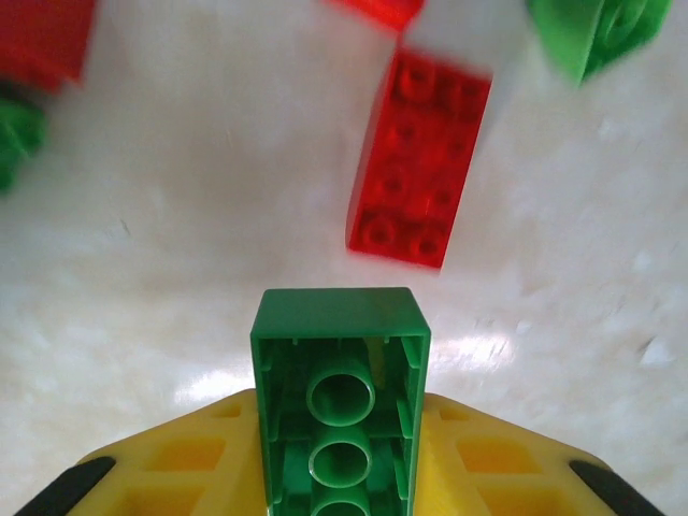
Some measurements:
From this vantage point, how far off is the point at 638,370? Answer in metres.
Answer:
0.177 m
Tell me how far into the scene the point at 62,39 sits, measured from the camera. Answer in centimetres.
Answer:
11.6 cm
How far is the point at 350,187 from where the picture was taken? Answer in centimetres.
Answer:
14.8 cm
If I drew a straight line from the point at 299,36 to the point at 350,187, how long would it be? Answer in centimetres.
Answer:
5.2 cm
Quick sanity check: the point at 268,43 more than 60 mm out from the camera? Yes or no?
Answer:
Yes
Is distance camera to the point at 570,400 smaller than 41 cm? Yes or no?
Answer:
Yes
